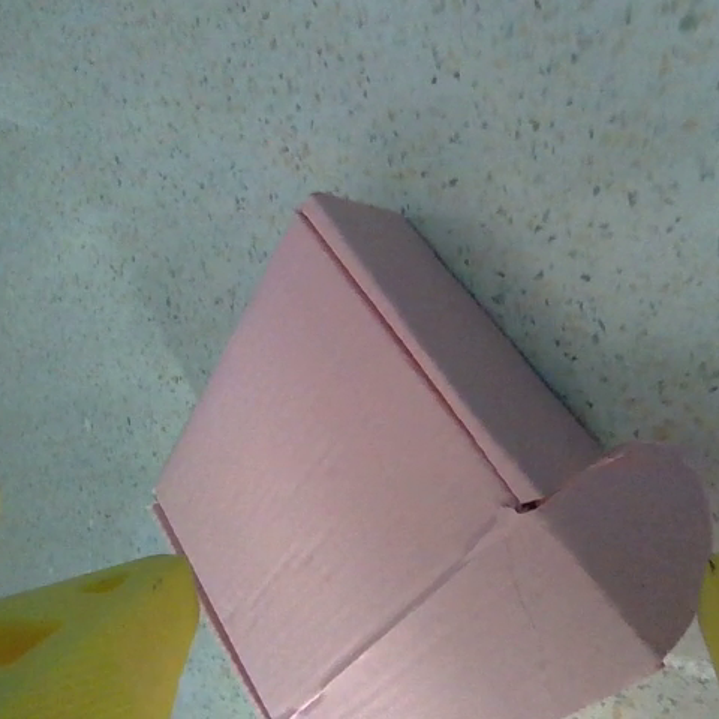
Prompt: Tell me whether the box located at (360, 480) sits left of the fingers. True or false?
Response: true

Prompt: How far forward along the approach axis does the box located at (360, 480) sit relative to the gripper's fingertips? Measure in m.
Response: 0.060 m

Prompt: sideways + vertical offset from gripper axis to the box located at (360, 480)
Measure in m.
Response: 0.022 m to the left, 0.025 m down

